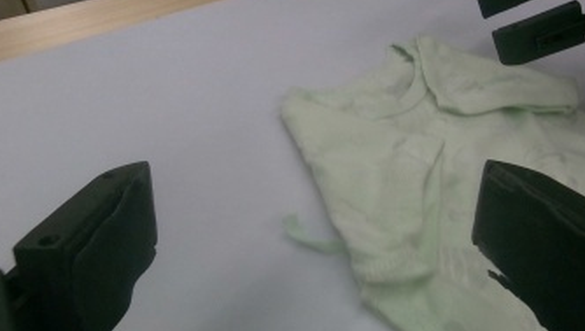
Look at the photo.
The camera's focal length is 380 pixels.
Q1. Find the distance between the surface at (188, 233) and the camera.
(a) 322 mm
(b) 169 mm
(c) 88 mm
A1. (b) 169 mm

Q2. How far does the camera sit from the surface at (477, 88)?
(a) 82 mm
(b) 265 mm
(c) 147 mm
A2. (b) 265 mm

Q3. For this image, determine the depth of the surface at (514, 219).
(a) 183 mm
(b) 86 mm
A3. (b) 86 mm

Q4. Identify the one closer to the camera: the surface at (352, 183) or the surface at (328, 0).
(a) the surface at (352, 183)
(b) the surface at (328, 0)
A4. (a) the surface at (352, 183)

Q5. Guess how far the surface at (508, 183) is from the lens.
(a) 184 mm
(b) 88 mm
A5. (b) 88 mm

Q6. the depth at the surface at (584, 216)?
(a) 74 mm
(b) 38 mm
A6. (a) 74 mm

Q7. How far would I have to move to get from the surface at (188, 233) to the surface at (352, 183) in a straight line?
(a) 125 mm
(b) 79 mm
A7. (b) 79 mm

